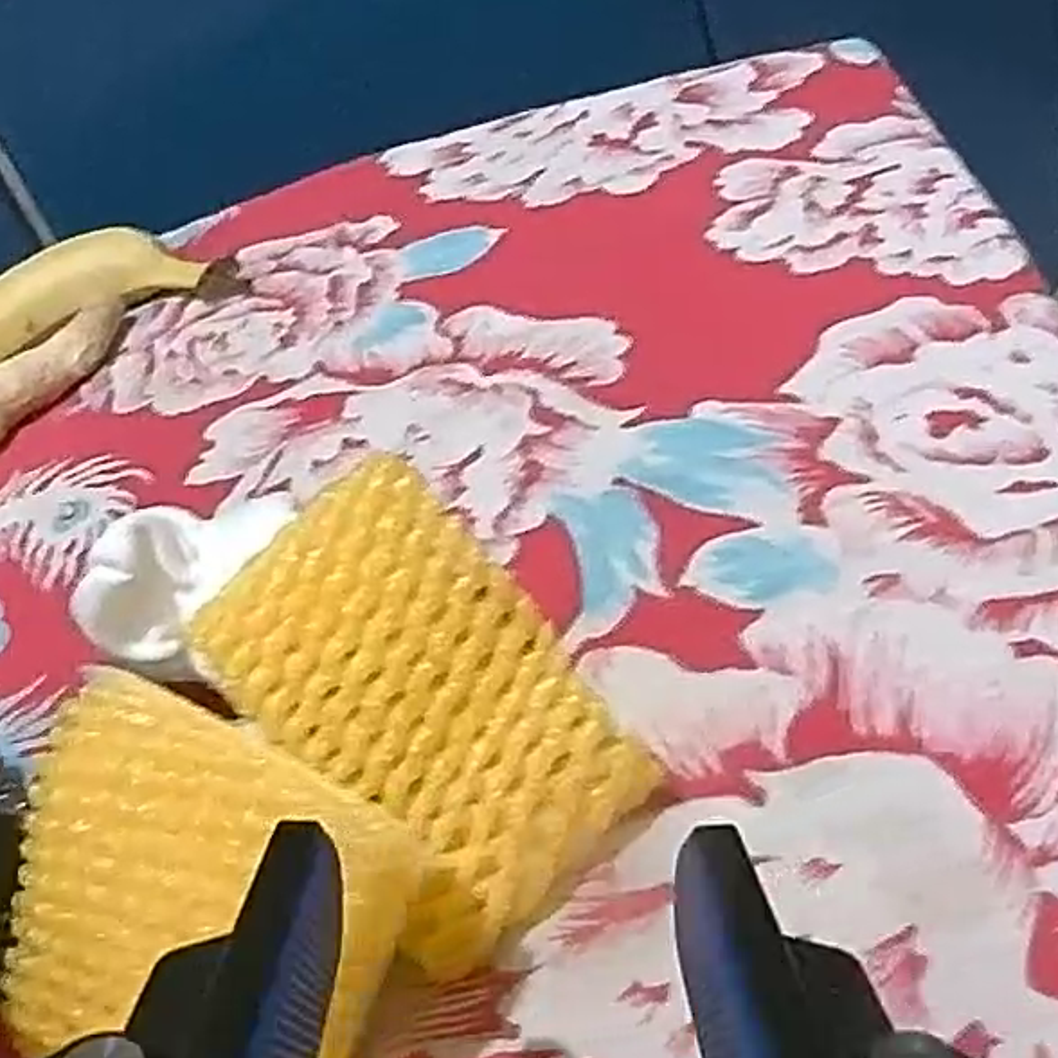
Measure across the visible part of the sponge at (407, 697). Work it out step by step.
True size ≈ 8.3 cm
Edge pixels: (283, 533), (555, 891)
Size in pixels = √((555 − 283)² + (891 − 533)²) = 450 px
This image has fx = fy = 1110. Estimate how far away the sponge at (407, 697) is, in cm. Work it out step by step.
Distance from the camera = focal length × true size / size in pixels = 1110 × 8.3 / 450 = 20.5 cm
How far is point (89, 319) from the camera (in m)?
0.400
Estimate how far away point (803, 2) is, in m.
0.729
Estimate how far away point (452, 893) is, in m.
0.185
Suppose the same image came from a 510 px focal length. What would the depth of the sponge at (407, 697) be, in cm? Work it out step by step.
Distance from the camera = focal length × true size / size in pixels = 510 × 8.3 / 450 = 9.4 cm
